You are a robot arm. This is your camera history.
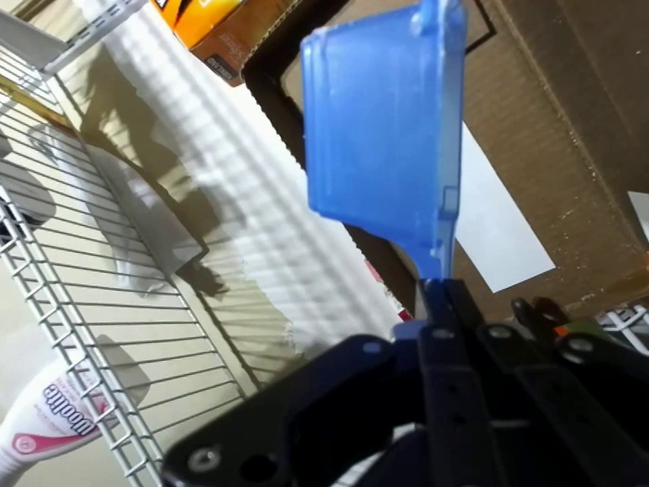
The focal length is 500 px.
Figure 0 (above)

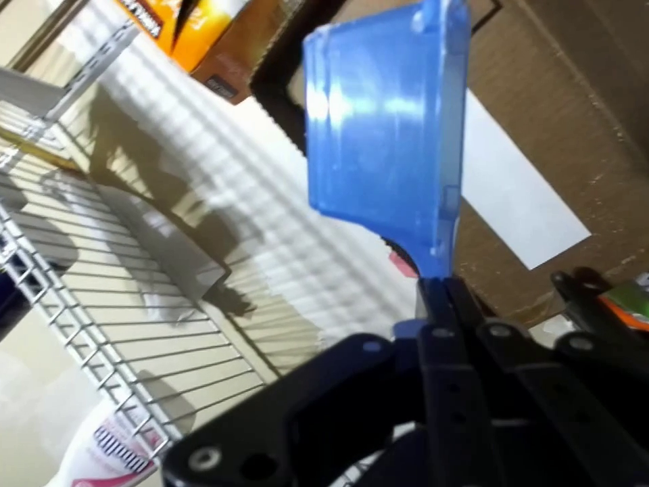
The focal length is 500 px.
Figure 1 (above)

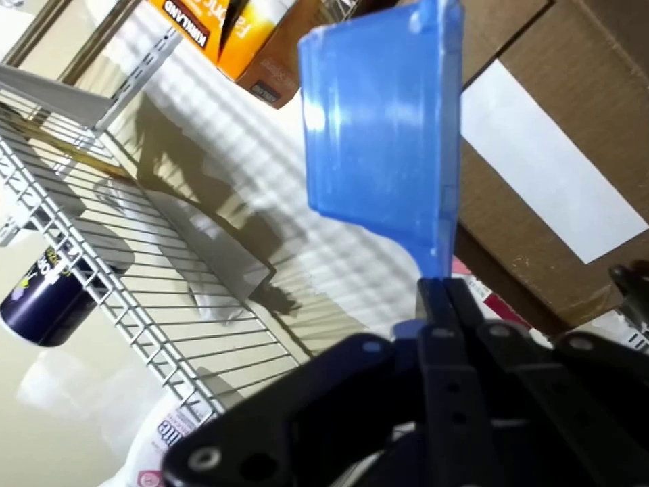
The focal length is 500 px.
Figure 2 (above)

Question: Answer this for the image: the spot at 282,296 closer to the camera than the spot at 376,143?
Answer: no

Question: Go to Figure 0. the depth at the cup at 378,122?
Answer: about 15.9 cm

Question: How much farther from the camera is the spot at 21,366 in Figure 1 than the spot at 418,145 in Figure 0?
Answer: 72.1 cm

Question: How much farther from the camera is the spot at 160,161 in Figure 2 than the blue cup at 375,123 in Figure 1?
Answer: 75.4 cm

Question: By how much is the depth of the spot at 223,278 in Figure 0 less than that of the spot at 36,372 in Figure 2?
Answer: 14.0 cm

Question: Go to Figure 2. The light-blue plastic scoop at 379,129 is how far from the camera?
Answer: about 16.0 cm

